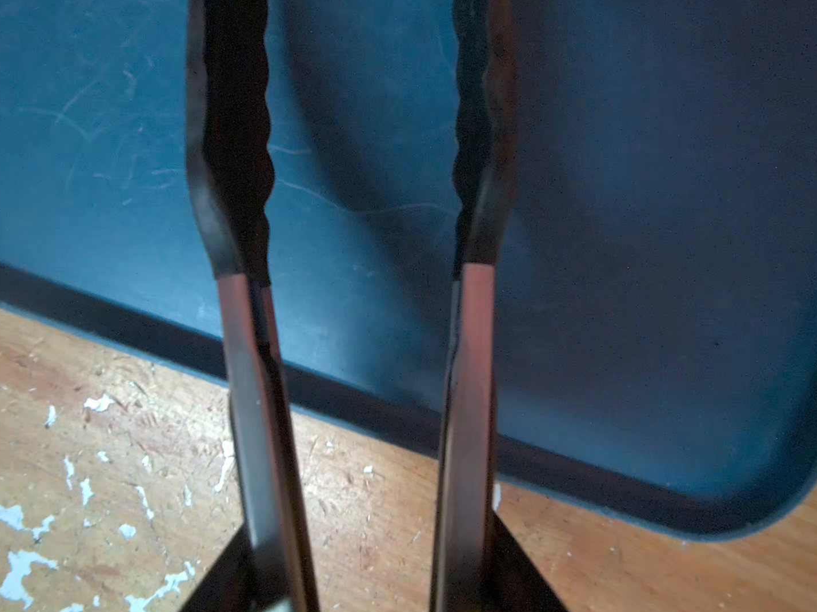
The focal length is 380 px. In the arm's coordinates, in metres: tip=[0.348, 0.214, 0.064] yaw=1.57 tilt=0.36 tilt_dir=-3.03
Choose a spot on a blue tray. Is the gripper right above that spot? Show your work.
Blue tray: at (721, 230)
Where the gripper would land: (380, 434)
Error right in the picture ≈ 0.111 m
Error up in the picture ≈ 0.071 m
Picture right, in the arm's axes = (cos(yaw), sin(yaw)) = (cos(1.57), sin(1.57)) = (0.001, 1.000)
Picture up, in the arm's axes = (-sin(yaw), cos(yaw)) = (-1.000, 0.001)
Move = error right × picture right + error up × picture up = 0.111 × (0.001, 1.000) + 0.071 × (-1.000, 0.001) = (-0.071, 0.111) m
New position = tip + move = (0.348, 0.214) + (-0.071, 0.111) = (0.277, 0.325) m
Length of the move = √((-0.071)² + 0.111²) = 0.132 m
Lined up (within 0.02 m)? 0.132 ≥ 0.02, so no
